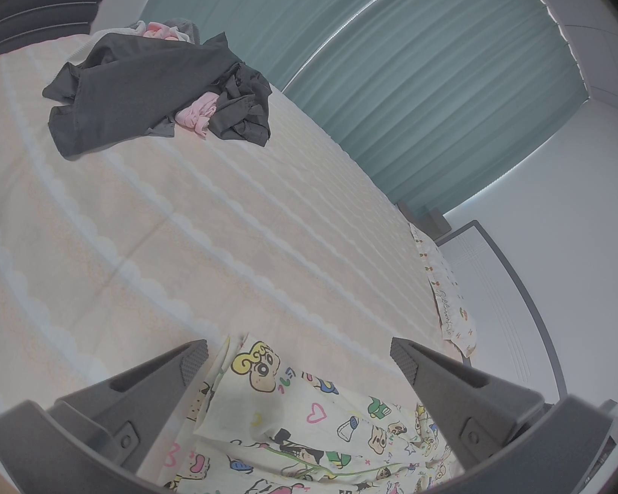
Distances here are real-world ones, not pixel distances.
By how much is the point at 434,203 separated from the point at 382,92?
3.423 ft

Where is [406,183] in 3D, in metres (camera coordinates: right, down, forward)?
(0.818, -0.534, 1.505)

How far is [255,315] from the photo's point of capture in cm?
19.1

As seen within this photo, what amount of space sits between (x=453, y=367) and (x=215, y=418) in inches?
5.46

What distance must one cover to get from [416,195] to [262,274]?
5.699 feet

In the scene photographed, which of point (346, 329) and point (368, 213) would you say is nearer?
point (346, 329)

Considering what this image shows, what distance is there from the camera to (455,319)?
0.658 meters

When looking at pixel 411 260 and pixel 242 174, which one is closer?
pixel 242 174

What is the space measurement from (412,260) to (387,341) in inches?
23.02

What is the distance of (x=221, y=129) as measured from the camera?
303 millimetres

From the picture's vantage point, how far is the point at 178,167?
0.695 feet

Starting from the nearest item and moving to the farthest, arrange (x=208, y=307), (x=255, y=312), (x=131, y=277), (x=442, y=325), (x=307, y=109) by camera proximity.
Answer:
(x=131, y=277), (x=208, y=307), (x=255, y=312), (x=442, y=325), (x=307, y=109)

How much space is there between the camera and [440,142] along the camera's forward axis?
122.7cm

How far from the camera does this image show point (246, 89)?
1.029 feet

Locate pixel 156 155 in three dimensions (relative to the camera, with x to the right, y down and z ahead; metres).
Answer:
(-0.194, -0.118, 0.193)

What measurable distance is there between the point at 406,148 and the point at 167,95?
5.155 feet

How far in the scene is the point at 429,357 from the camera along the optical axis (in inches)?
2.52

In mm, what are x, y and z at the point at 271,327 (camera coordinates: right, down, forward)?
(-39, 85, 196)

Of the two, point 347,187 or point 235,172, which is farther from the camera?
point 347,187

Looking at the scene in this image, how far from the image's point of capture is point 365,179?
3.439ft

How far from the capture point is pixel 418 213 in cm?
168.7

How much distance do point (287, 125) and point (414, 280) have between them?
2.388ft

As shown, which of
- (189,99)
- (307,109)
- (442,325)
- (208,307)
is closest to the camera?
(208,307)
